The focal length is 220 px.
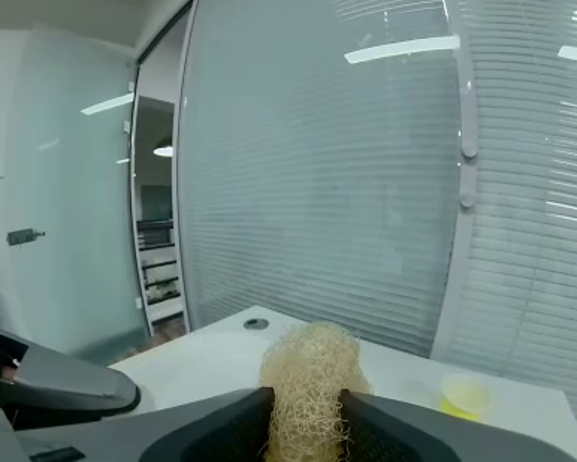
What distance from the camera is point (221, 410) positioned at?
71mm

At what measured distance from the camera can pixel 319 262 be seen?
0.582 meters

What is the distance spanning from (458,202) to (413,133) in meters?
0.171

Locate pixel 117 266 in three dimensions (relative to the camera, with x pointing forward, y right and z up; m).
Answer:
(1.538, -1.337, -0.229)

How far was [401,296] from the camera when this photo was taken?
1.481 ft

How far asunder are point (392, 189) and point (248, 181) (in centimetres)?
44.2

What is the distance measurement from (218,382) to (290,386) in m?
0.314

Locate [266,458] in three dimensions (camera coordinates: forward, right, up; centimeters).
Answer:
(7.7, -1.3, -10.9)

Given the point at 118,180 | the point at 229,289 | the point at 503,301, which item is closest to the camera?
the point at 503,301

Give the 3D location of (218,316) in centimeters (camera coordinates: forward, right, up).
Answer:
(89.7, -30.1, -35.3)

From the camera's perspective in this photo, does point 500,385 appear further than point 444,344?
No

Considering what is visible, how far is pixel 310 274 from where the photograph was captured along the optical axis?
0.601 m

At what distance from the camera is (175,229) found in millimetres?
1048

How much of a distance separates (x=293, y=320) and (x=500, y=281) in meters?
0.478

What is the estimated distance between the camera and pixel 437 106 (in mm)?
395

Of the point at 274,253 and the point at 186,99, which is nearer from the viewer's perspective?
the point at 274,253

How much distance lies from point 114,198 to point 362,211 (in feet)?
5.937

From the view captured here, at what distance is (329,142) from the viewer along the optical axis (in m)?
0.550

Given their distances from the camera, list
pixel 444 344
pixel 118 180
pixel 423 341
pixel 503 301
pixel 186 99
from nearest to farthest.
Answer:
pixel 503 301
pixel 444 344
pixel 423 341
pixel 186 99
pixel 118 180

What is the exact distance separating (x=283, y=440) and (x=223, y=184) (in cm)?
81.3

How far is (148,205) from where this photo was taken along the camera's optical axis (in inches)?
83.68

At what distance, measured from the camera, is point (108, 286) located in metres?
1.469

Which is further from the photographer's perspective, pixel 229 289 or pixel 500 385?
pixel 229 289
